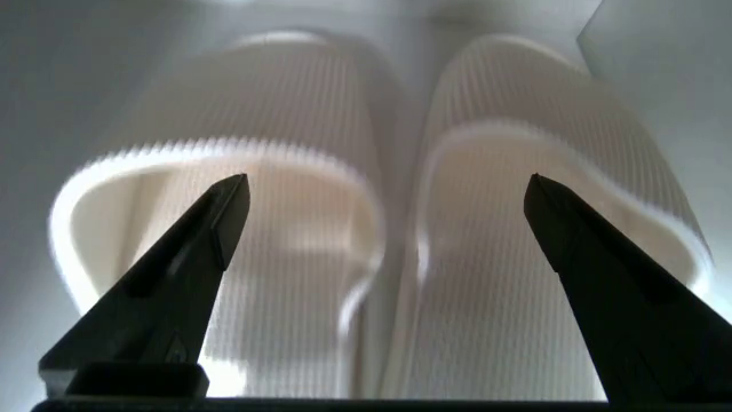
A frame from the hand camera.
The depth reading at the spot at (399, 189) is 0.20 metres.
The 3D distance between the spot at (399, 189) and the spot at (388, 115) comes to 0.05 metres.
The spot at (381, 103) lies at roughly 0.22 metres from the camera.
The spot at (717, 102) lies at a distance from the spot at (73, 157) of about 0.39 metres.
